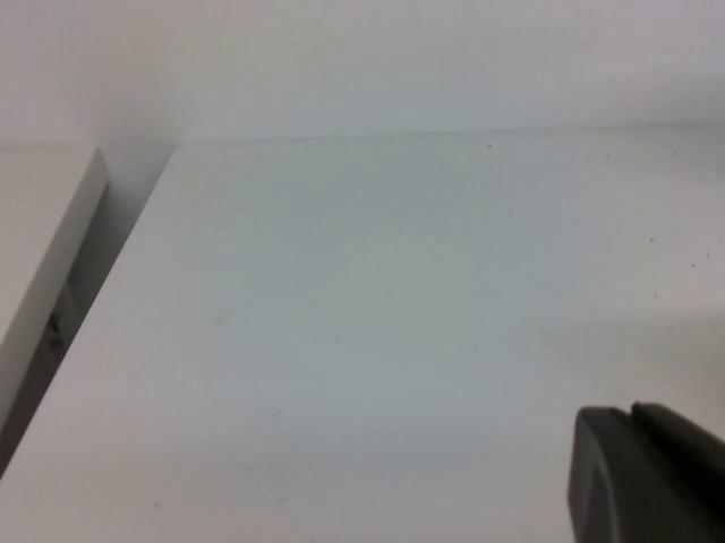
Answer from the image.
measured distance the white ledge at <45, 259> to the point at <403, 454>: 30.2 cm.
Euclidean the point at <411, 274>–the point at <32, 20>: 37.8 cm.
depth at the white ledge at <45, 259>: 48.3 cm.
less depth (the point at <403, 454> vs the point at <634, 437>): The point at <634, 437>.
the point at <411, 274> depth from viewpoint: 44.7 cm.
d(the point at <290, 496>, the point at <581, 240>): 27.1 cm.
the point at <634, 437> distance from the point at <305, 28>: 53.1 cm.
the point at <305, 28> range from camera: 57.0 cm.
